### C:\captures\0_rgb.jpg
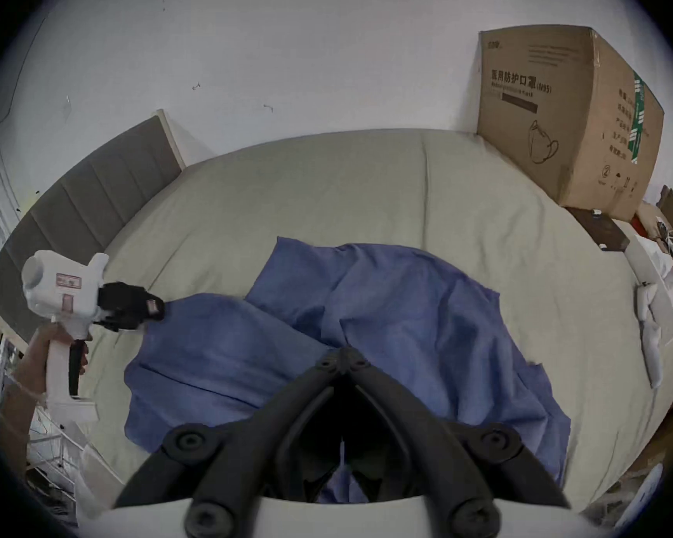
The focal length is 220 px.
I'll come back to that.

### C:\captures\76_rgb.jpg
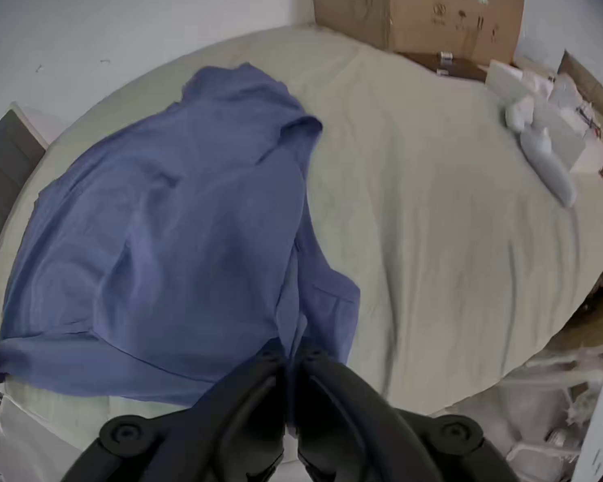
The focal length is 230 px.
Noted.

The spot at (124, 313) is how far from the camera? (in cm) 15.8
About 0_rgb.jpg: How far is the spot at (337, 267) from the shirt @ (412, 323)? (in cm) 12.4
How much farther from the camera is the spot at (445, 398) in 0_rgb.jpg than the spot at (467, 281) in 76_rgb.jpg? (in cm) 2.5
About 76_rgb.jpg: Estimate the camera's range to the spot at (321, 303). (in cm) 15.1
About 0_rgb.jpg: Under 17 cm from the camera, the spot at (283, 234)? no
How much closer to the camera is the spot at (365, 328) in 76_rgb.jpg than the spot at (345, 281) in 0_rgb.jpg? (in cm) 13.2
